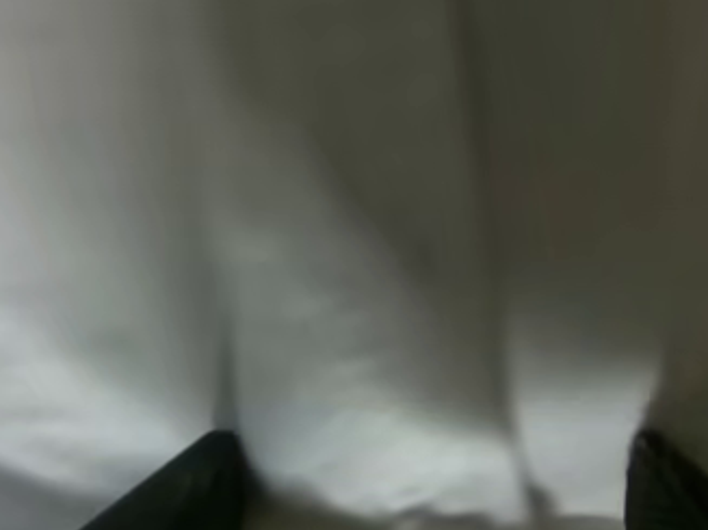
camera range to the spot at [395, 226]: 9cm
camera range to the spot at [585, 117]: 8cm
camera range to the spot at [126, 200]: 10cm
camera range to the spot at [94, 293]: 11cm
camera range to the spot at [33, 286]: 11cm
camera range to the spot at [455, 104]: 8cm
